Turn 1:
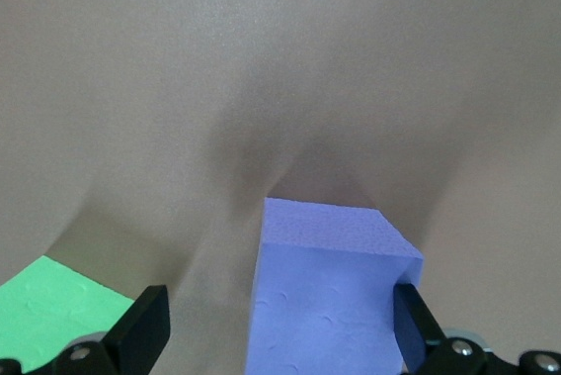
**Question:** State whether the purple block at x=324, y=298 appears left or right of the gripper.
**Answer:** right

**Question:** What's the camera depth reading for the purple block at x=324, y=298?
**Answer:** 13.8 cm

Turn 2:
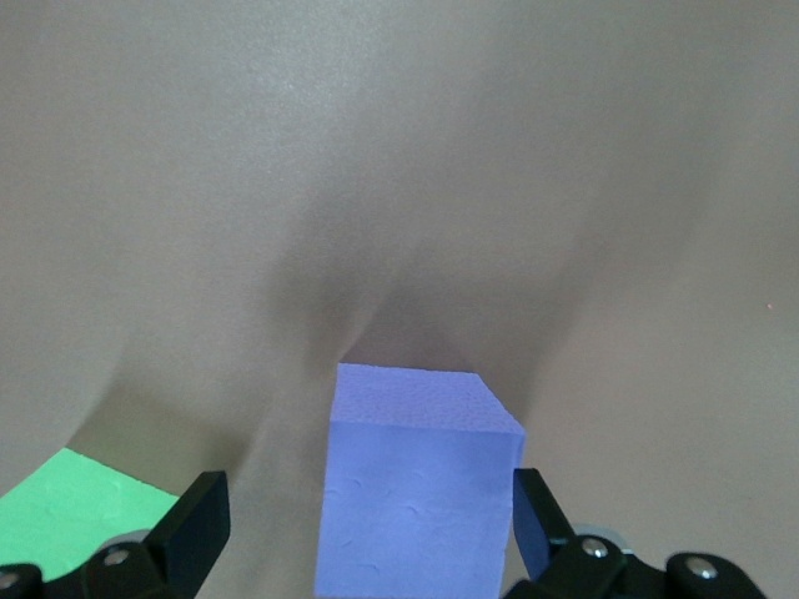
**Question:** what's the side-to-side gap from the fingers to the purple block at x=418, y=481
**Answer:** 1.5 cm right

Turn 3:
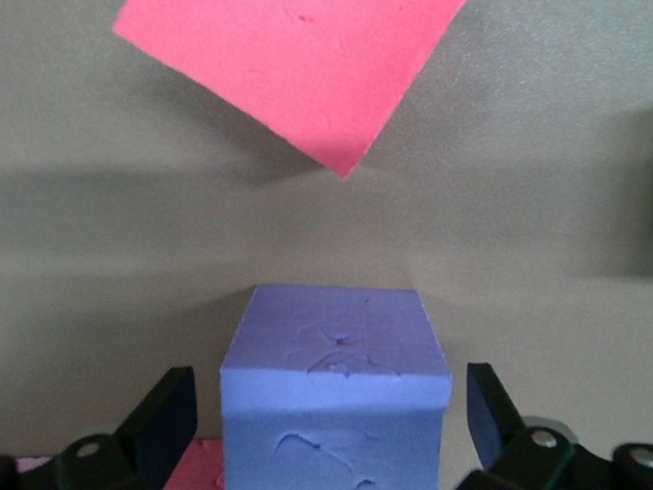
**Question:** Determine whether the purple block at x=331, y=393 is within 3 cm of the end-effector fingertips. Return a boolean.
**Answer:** false

